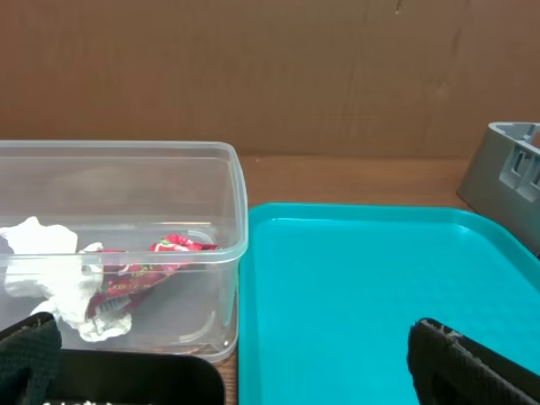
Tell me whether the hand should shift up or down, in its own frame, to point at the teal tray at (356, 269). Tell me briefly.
It's down.
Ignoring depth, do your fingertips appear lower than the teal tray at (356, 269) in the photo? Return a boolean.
True.
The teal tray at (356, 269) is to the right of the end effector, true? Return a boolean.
True
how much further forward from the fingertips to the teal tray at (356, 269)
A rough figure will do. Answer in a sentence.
The remaining forward travel before the fingers are even with the teal tray at (356, 269) is 0.23 meters.
